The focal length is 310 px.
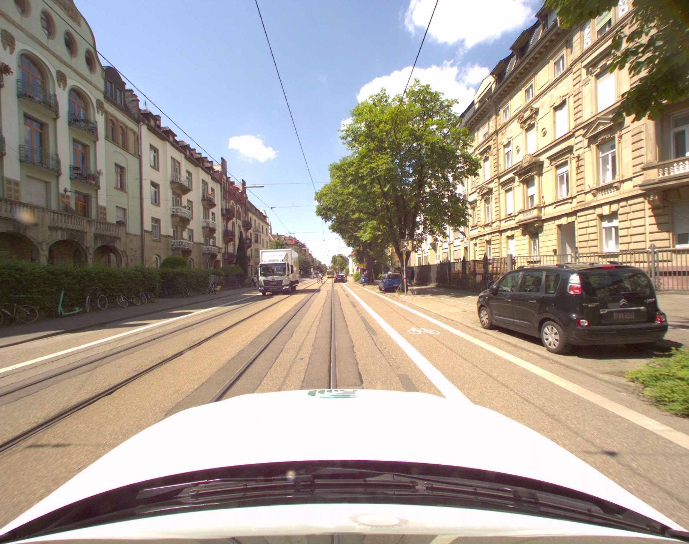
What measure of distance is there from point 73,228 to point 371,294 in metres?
18.5

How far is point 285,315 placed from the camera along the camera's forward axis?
11.0 m

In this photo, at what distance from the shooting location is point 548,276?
6.16 meters

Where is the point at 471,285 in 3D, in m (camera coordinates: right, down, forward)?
(8.19, 0.85, 20.68)

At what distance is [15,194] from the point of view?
1544 centimetres

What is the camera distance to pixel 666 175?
1389 cm

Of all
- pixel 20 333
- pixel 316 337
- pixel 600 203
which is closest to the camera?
pixel 316 337

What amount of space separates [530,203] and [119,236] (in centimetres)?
3020

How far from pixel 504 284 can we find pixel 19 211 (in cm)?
2089

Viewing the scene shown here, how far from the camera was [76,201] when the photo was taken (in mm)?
19776

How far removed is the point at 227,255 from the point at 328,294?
33287mm

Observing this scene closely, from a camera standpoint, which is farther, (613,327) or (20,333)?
(20,333)

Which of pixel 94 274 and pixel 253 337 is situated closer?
pixel 253 337

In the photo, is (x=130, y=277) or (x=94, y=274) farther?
(x=130, y=277)

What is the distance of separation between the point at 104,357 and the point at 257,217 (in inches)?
2677

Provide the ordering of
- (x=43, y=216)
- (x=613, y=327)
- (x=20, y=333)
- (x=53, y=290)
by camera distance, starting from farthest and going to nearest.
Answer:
1. (x=43, y=216)
2. (x=53, y=290)
3. (x=20, y=333)
4. (x=613, y=327)

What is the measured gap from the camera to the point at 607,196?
17124 millimetres

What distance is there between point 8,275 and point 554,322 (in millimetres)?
15998

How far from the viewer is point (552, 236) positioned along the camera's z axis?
70.6 feet

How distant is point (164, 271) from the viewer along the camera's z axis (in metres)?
21.8

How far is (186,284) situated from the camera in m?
23.0

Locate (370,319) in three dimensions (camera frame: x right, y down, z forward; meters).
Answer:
(0.80, 1.50, 9.89)

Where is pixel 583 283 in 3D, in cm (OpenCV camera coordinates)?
(405, 20, 550)
